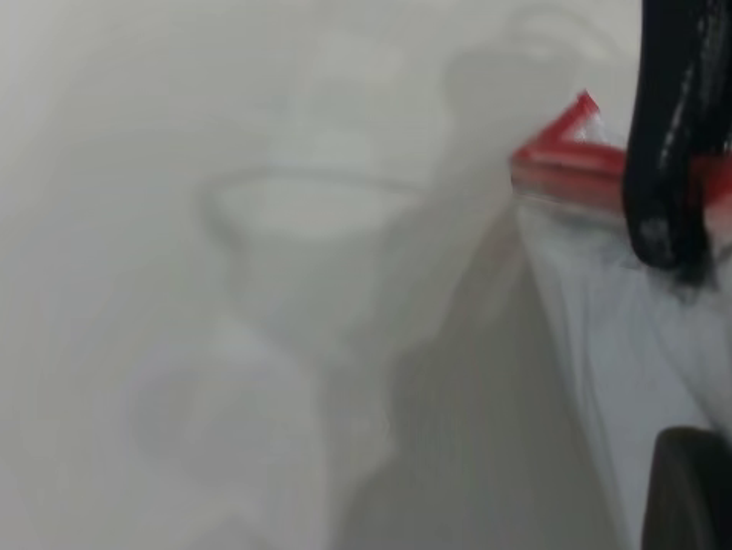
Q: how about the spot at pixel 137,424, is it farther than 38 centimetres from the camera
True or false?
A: false
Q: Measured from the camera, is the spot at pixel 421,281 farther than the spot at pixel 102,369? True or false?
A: true
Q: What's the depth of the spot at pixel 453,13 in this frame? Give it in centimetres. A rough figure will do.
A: 44
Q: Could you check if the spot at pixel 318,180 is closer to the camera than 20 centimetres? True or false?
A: false
